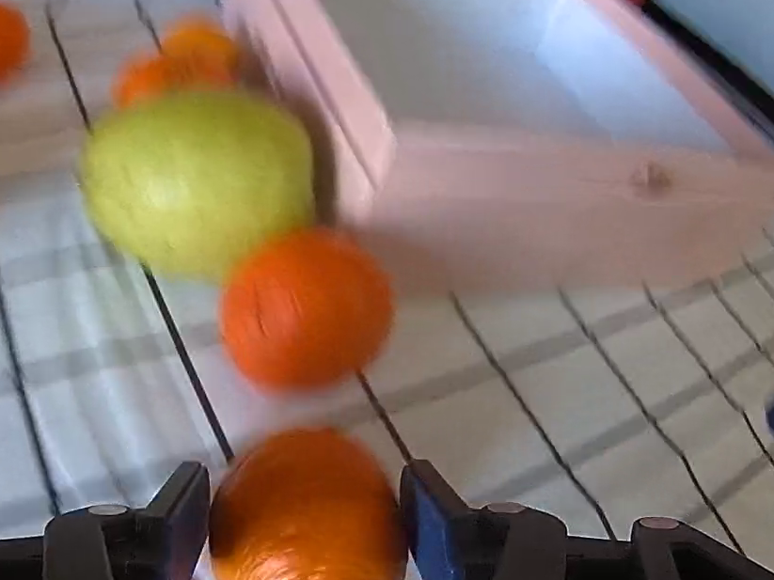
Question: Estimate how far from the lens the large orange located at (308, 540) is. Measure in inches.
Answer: 4.6

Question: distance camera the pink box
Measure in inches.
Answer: 7.5

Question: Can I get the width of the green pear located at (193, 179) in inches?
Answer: 2.6

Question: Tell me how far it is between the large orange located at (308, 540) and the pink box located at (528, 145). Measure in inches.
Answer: 5.2

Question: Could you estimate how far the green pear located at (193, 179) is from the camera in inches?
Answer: 7.1

